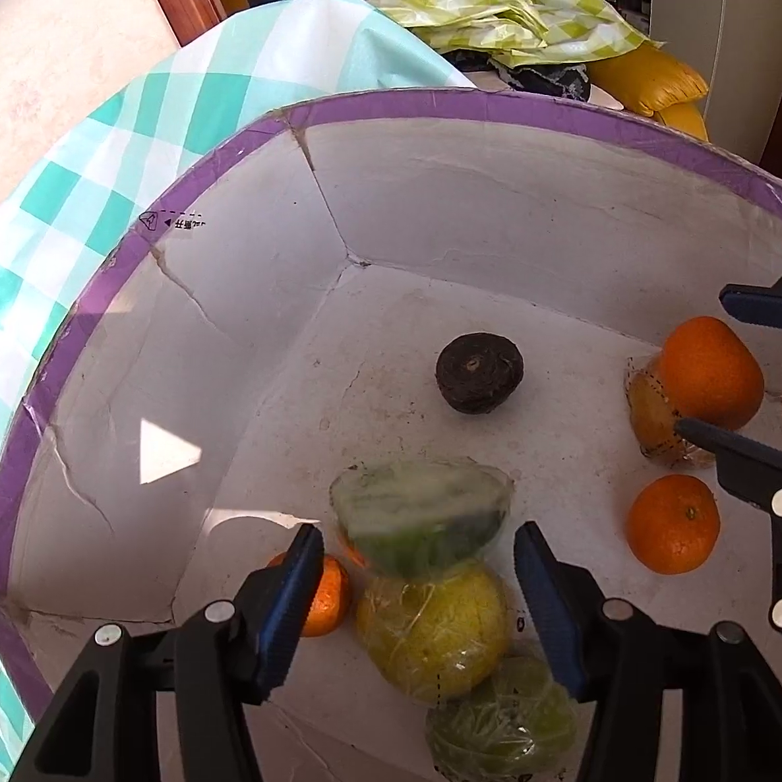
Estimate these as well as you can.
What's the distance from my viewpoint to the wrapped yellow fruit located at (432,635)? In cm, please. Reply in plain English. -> From the lens, the wrapped yellow fruit located at (432,635) is about 12.0 cm away.
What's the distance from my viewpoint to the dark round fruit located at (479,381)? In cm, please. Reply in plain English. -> From the lens, the dark round fruit located at (479,381) is about 17.0 cm away.
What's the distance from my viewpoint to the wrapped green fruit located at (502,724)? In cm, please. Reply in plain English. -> From the lens, the wrapped green fruit located at (502,724) is about 10.9 cm away.
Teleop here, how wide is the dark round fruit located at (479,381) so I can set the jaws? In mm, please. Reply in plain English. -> To fit around the dark round fruit located at (479,381), the fingers should spread 40 mm.
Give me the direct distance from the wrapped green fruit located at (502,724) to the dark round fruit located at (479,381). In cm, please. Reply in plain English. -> A string stretched from the wrapped green fruit located at (502,724) to the dark round fruit located at (479,381) would measure 13.4 cm.
